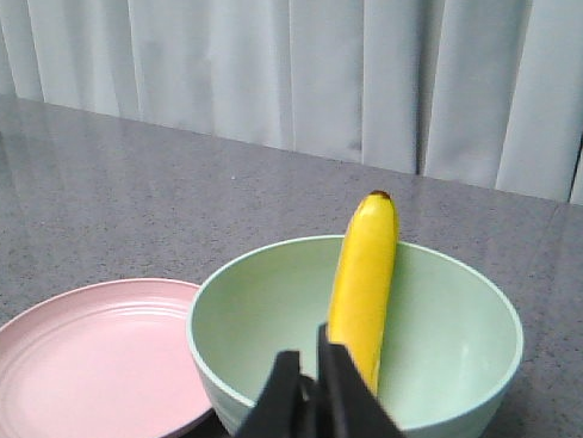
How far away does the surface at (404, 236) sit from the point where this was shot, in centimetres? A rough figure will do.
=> 66 cm.
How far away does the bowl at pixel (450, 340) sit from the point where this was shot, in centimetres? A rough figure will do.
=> 41 cm.
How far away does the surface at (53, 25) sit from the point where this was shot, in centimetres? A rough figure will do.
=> 109 cm.
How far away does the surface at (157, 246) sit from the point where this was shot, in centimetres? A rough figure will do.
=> 64 cm.
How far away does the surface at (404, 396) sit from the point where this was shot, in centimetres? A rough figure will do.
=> 41 cm.
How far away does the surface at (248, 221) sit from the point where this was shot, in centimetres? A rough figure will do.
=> 69 cm.
